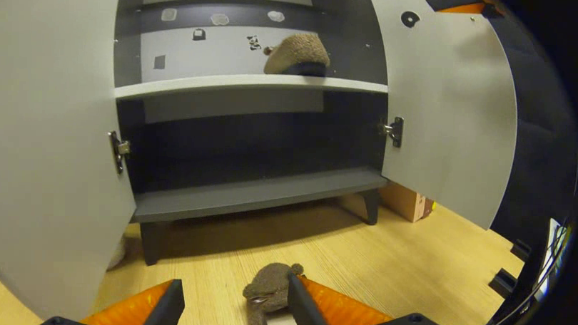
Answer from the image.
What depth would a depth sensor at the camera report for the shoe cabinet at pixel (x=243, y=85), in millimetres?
I'd say 301 millimeters.

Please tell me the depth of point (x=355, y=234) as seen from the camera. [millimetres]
About 452 millimeters.

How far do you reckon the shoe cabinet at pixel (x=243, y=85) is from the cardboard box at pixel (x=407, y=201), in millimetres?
My estimate is 462 millimeters.

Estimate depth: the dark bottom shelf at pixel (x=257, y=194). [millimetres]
359 millimeters from the camera.

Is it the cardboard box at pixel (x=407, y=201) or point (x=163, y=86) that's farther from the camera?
Looks like the cardboard box at pixel (x=407, y=201).

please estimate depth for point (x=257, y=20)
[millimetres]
Its depth is about 578 millimeters.

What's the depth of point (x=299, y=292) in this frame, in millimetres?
It's roughly 120 millimeters from the lens.

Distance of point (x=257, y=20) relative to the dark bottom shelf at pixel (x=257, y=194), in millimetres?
They're about 601 millimeters apart.

